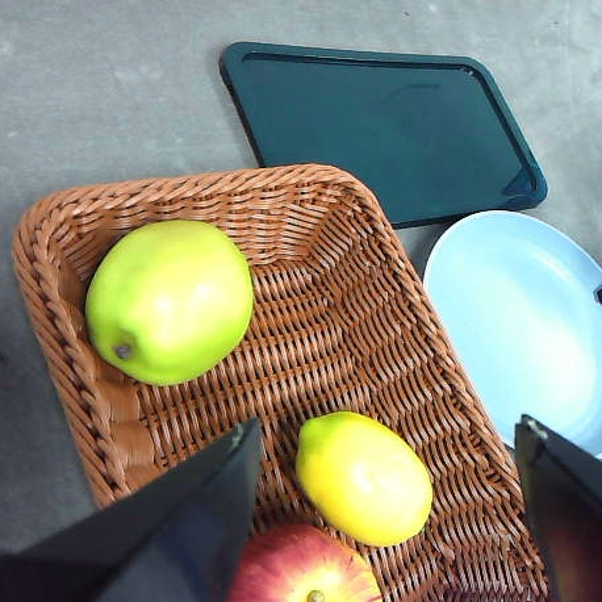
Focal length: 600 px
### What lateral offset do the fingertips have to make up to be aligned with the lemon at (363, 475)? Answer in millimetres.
Left: 13 mm.

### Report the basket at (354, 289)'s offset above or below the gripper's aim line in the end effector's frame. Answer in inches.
Down: 1.7 in.

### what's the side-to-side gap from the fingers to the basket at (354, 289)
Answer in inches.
Left: 0.9 in.

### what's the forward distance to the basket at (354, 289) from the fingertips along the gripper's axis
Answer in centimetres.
24.3 cm.

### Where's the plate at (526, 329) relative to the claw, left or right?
Right.

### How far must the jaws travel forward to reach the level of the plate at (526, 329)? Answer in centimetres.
32.6 cm.

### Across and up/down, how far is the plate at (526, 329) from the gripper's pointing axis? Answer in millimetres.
Right: 109 mm, down: 104 mm.

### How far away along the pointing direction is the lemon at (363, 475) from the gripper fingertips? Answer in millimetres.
125 mm.

